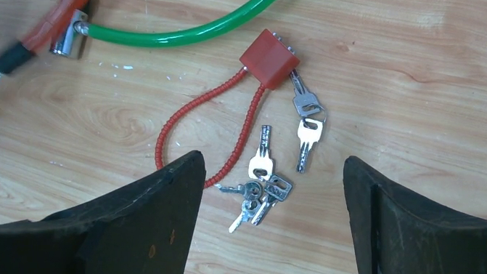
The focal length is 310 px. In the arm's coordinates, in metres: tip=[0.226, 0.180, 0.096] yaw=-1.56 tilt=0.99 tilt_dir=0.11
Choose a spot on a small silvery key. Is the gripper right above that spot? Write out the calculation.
Small silvery key: pixel (278, 187)
Going straight down, the gripper lands at: (294, 157)
Error right in the picture ≈ -0.011 m
Error up in the picture ≈ -0.022 m
Picture right, in the arm's axes = (cos(yaw), sin(yaw)) = (cos(-1.56), sin(-1.56)) = (0.011, -1.000)
Picture up, in the arm's axes = (-sin(yaw), cos(yaw)) = (1.000, 0.011)
Move = error right * picture right + error up * picture up = -0.011 * (0.011, -1.000) + (-0.022) * (1.000, 0.011) = (-0.022, 0.011) m
Target = tip + move = (0.226, 0.180) + (-0.022, 0.011) = (0.204, 0.191) m
Length of the move = sqrt((-0.022)^2 + 0.011^2) = 0.025 m
Lined up (within 0.02 m)? 0.025 >= 0.02, so no
